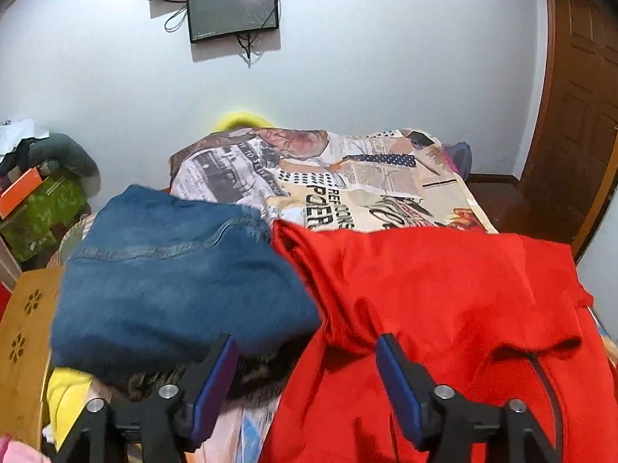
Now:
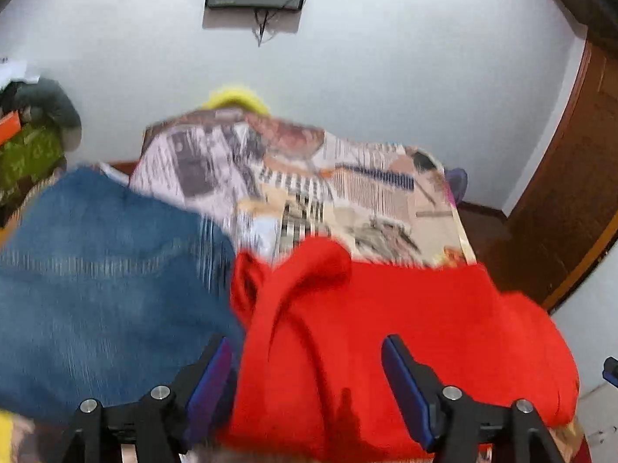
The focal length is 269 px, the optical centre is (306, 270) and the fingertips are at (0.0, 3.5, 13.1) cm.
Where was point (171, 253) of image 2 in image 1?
[225, 229]
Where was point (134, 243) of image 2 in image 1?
[191, 230]
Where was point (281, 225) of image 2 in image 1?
[306, 211]
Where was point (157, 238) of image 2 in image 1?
[210, 225]
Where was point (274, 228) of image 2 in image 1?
[301, 214]
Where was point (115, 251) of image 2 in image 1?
[176, 238]
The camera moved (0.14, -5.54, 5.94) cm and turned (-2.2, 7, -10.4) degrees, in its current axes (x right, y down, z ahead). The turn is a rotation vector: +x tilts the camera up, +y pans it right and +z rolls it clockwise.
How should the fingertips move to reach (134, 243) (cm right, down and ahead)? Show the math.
Same point in image 1: (191, 230)
Lens distortion: large, but it has little effect on this depth
Without the rotation = (191, 230) rotated by (2.2, -7, 10.4) degrees = (160, 192)
Parallax in y = 192 - 243 = -51 px
Pixels from centre = 192 - 270 = -78 px
Depth = (focal length · move down - pixels from centre · move ahead) / parallax = (269 · (-5.54) - (-78) · 5.94) / (-51) = (-1490.26 - (-463.32)) / (-51) = -1026.94 / (-51) = 20.1 cm
Right of the camera ≈ -15.2 cm
Down from the camera ≈ -2.4 cm
Offset = (right, down, depth) - fingertips = (-15.2, -2.4, 20.1) - (0.0, 3.5, 13.1) = (-15.2, -5.9, 7.0) cm
Is that point where the fingertips would close? no
